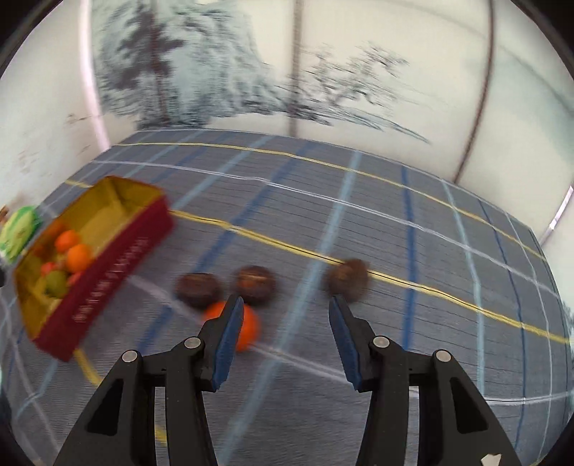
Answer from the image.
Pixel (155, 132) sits 21.7 in from the camera.
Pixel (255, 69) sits 18.5 in from the camera.
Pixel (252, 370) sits 5.8 in from the camera.
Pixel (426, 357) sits 2.6 in from the camera.
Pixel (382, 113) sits 17.6 in from the camera.
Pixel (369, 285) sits 8.0 in from the camera.
